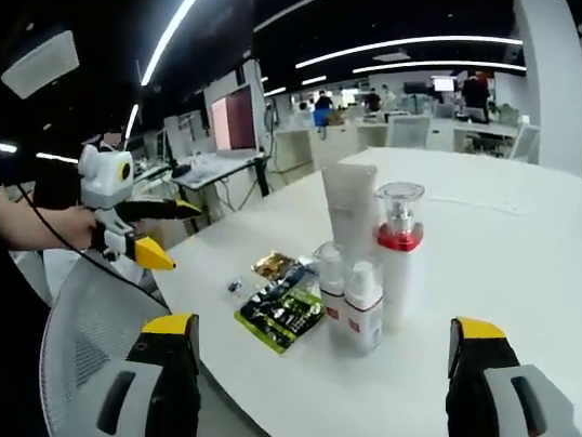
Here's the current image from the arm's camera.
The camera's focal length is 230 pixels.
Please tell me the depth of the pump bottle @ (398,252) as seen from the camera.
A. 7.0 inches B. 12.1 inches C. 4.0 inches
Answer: A
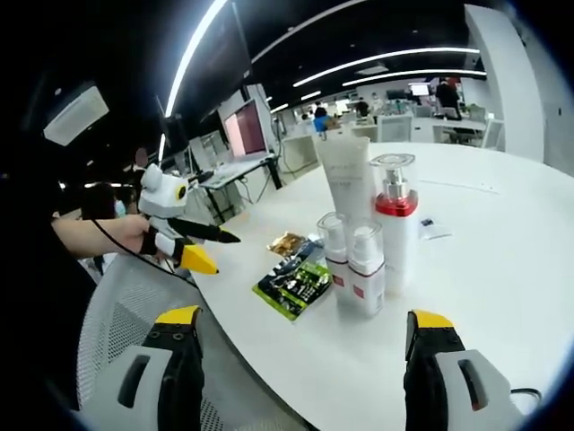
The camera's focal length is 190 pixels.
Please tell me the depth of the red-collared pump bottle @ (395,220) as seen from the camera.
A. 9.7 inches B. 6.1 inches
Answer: B
